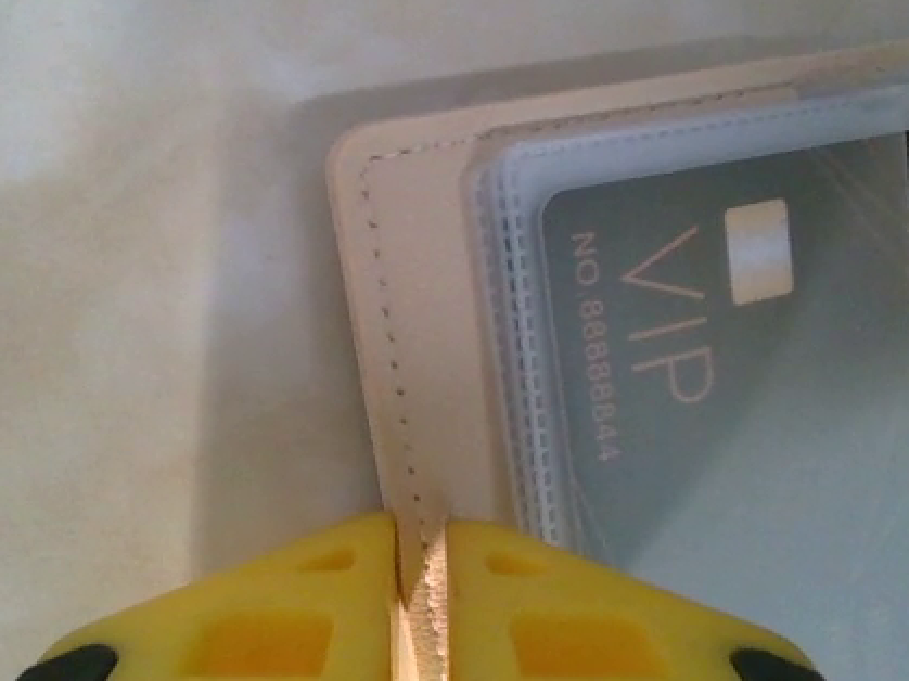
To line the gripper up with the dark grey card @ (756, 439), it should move 0.04 m right and 0.01 m up.
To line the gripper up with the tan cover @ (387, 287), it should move 0.00 m left and 0.03 m up.
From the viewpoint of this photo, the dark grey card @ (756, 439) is 0.10 m away.
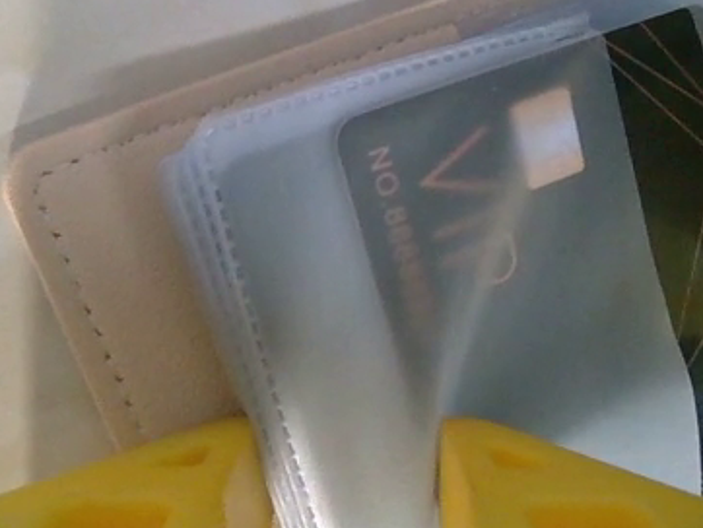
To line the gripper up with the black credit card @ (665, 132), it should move 0.04 m right and 0.03 m up.
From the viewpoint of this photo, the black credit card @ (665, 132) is 0.11 m away.
